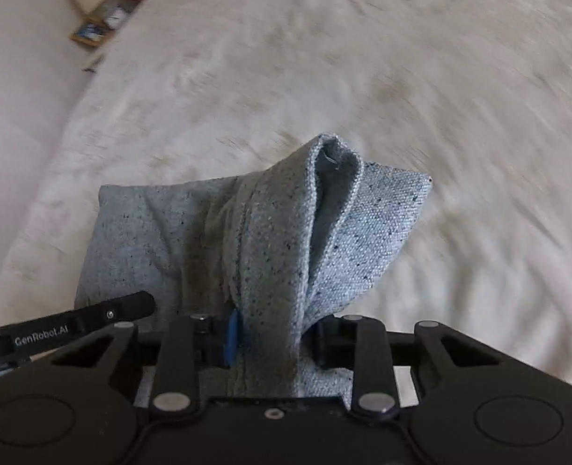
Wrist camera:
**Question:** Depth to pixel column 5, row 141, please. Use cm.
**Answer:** Relative to the camera, pixel column 5, row 141 sits at a depth of 116 centimeters.

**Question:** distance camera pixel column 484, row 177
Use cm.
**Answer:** The camera sees pixel column 484, row 177 at a depth of 26 centimeters.

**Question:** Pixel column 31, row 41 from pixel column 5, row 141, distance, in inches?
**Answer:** The distance of pixel column 31, row 41 from pixel column 5, row 141 is about 23 inches.

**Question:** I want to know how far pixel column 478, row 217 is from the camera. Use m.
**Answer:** From the viewpoint of this photo, pixel column 478, row 217 is 0.25 meters away.

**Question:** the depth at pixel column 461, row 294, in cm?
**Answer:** Pixel column 461, row 294 sits 24 centimeters from the camera.

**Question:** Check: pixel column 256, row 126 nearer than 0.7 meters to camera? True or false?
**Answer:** true

